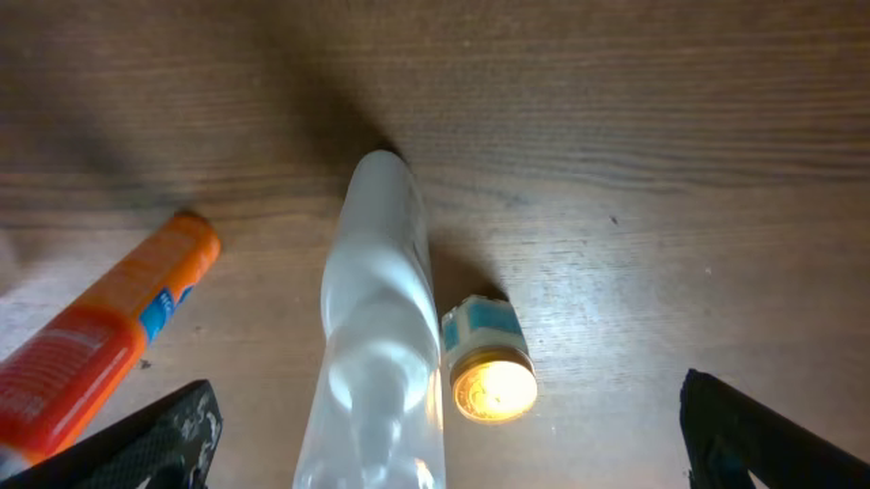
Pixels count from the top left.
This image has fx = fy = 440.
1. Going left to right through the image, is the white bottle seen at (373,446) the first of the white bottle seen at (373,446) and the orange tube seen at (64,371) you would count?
no
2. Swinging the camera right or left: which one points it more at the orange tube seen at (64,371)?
left
